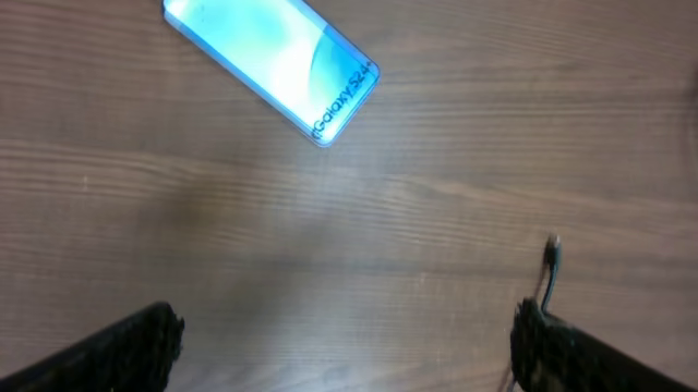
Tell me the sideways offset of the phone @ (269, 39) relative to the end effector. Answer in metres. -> left: 0.060 m
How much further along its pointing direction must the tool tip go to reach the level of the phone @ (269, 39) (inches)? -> 8.6 in
